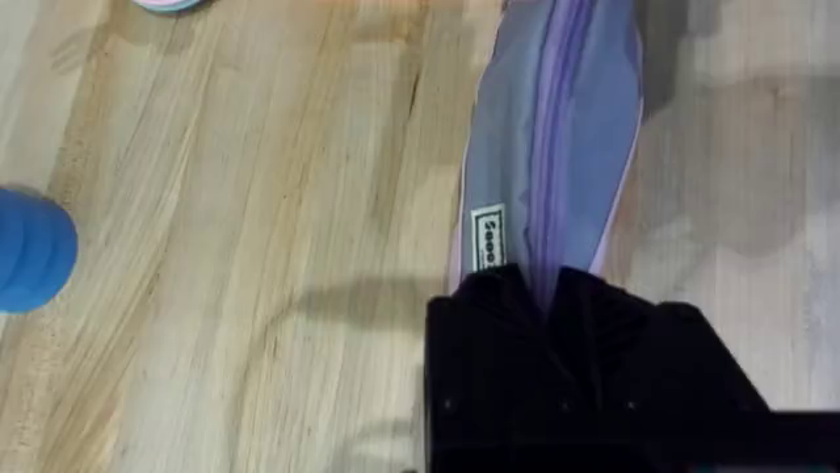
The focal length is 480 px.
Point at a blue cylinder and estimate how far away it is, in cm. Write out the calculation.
Location: (40, 241)
Edge pixels: (38, 197), (38, 306)
Span in pixels = 306 - 197 = 109 px
Real span ~ 6.6 cm
Distance = focal length * real span / span in pixels = 480 * 6.6 / 109 = 29.1 cm
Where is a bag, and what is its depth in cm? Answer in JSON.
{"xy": [558, 104], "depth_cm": 16.9}
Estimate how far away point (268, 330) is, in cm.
28.0
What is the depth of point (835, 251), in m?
0.259
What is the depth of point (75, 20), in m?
0.334
